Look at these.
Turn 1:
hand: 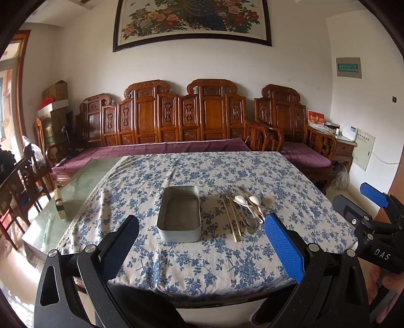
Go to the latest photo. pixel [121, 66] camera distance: 1.30 metres
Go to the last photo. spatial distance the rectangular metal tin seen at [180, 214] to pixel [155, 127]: 1.28 metres
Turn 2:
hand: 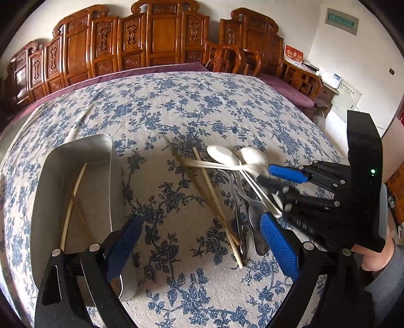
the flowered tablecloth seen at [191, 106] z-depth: 0.35 metres
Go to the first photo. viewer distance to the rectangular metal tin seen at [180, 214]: 0.50 metres
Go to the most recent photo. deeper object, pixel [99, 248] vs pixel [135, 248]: pixel [135, 248]
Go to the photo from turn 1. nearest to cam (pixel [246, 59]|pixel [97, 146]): pixel [246, 59]
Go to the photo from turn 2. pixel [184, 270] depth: 0.15 metres
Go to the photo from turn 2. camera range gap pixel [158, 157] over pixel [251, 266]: 0.09 metres
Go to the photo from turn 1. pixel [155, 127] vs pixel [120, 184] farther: pixel [155, 127]
